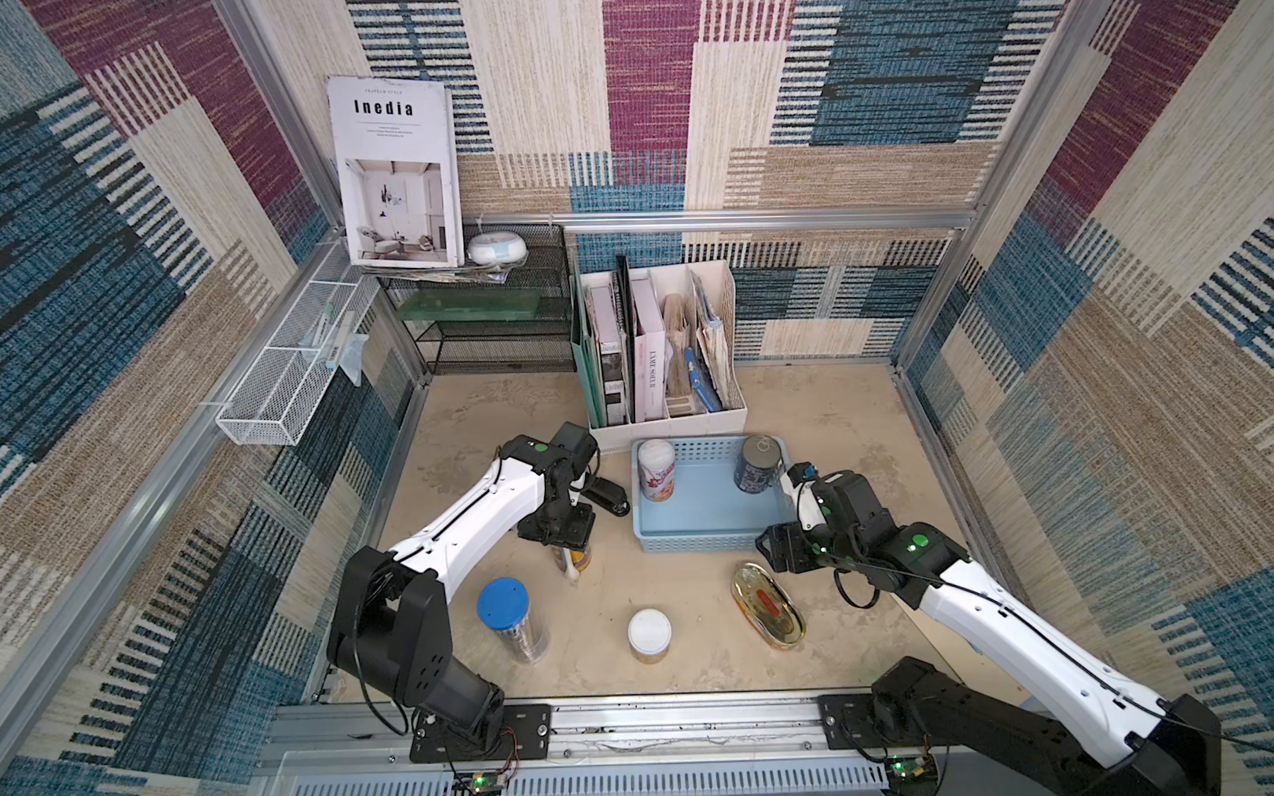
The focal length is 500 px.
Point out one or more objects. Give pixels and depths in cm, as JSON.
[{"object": "small orange can white lid", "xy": [649, 631], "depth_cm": 77.8}, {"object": "pink book", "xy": [649, 397], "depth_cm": 104.7}, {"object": "Inedia magazine", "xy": [399, 158], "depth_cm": 78.1}, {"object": "white wire basket", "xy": [276, 400], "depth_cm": 71.7}, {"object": "black wire shelf rack", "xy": [508, 311], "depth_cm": 95.7}, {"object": "green folder", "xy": [582, 349], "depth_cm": 84.3}]
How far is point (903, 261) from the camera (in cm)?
106.3
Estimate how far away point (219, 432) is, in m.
0.64
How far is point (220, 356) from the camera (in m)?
0.68
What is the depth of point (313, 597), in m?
0.86
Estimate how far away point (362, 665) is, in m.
0.45
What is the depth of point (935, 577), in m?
0.52
